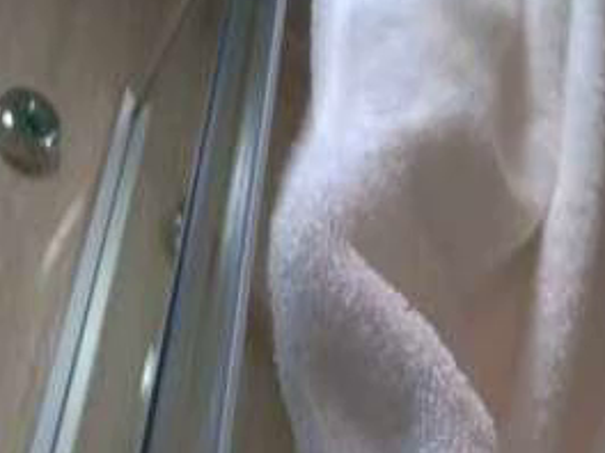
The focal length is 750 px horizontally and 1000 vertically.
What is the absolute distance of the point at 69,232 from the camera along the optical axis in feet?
3.553

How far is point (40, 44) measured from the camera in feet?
3.930

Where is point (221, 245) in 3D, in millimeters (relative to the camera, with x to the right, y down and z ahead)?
(-67, 13, 631)

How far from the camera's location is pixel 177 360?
1.917ft

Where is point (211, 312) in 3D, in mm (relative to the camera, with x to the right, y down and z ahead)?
(-70, 51, 593)

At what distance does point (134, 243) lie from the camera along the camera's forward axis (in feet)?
3.510

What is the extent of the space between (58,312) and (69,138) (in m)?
0.224

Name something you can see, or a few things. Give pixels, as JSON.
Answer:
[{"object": "white towel", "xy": [431, 284]}]

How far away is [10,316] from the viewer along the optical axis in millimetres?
986

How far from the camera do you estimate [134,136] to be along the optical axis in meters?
1.173

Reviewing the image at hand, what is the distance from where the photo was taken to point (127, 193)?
1117mm

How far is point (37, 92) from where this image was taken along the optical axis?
3.702 ft
